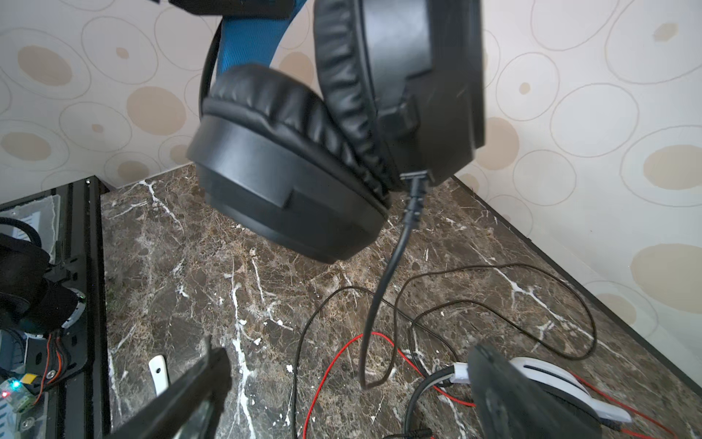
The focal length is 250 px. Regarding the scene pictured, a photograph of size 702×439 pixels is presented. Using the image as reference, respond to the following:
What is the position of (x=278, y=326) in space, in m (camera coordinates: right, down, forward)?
(-0.113, 0.163, 0.388)

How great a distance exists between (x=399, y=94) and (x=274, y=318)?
39.3 cm

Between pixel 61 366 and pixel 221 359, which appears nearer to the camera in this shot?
pixel 221 359

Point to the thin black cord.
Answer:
(377, 303)

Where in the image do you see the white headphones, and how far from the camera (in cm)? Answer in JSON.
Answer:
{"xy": [550, 383], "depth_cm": 27.4}

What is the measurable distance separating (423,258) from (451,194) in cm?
18.1

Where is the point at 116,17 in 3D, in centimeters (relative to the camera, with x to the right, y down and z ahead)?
(-40.5, -32.3, 42.6)

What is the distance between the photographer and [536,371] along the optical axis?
0.943 feet

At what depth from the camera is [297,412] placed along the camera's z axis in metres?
0.33

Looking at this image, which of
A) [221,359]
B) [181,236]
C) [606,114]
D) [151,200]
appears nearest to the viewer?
[221,359]

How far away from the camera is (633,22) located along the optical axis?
0.31 m

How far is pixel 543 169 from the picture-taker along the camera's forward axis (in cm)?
45.9

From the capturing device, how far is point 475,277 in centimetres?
44.8

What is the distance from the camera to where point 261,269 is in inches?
17.39

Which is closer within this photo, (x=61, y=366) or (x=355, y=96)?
(x=355, y=96)

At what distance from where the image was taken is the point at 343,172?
0.301 feet

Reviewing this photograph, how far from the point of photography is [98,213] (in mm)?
502

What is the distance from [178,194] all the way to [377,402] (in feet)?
1.77

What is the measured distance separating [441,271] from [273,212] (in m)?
0.42
